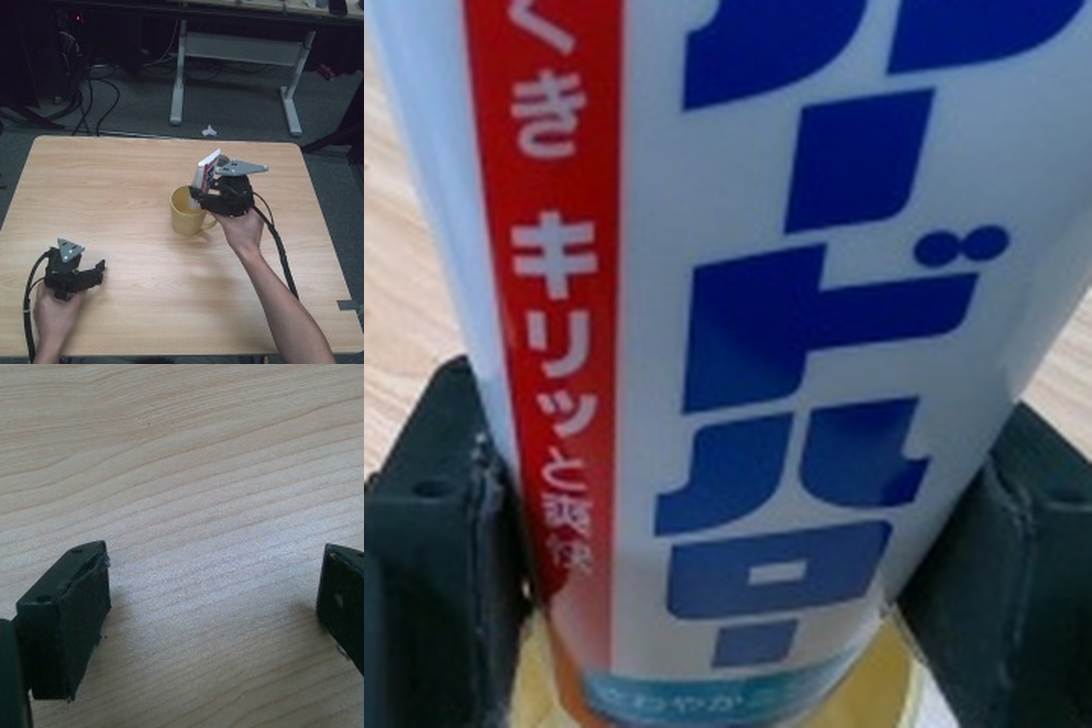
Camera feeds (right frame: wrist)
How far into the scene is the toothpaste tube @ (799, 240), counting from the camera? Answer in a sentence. It's roughly 5.0 centimeters from the lens.
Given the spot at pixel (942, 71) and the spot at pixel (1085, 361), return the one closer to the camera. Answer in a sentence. The spot at pixel (942, 71) is closer.
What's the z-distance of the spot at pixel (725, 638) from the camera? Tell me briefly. Depth: 8.2 centimeters.
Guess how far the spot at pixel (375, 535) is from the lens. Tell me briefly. Somewhere near 7.0 centimeters.
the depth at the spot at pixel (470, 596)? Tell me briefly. Close to 7.2 centimeters.
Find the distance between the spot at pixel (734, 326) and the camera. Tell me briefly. Maybe 5.4 centimeters.
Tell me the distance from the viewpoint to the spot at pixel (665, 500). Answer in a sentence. The spot at pixel (665, 500) sits about 6.7 centimeters away.
